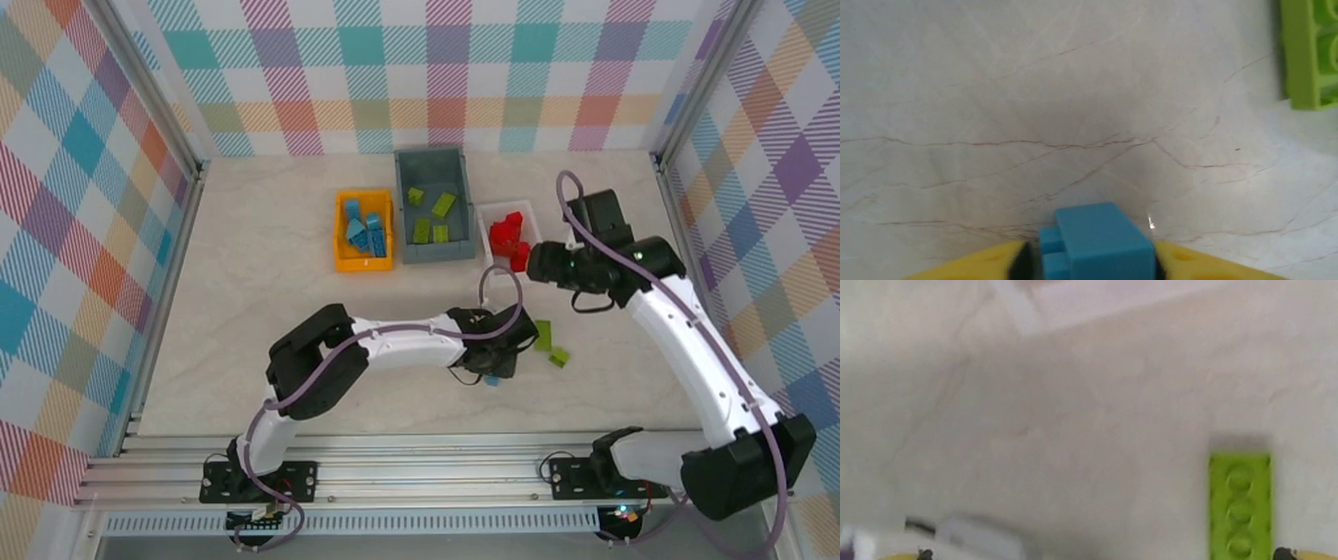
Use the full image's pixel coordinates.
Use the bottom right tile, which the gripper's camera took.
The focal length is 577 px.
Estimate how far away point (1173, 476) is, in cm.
30.3
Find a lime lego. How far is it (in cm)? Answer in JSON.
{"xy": [1240, 515], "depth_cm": 28.5}
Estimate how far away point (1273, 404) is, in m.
0.294
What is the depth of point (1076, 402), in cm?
32.0
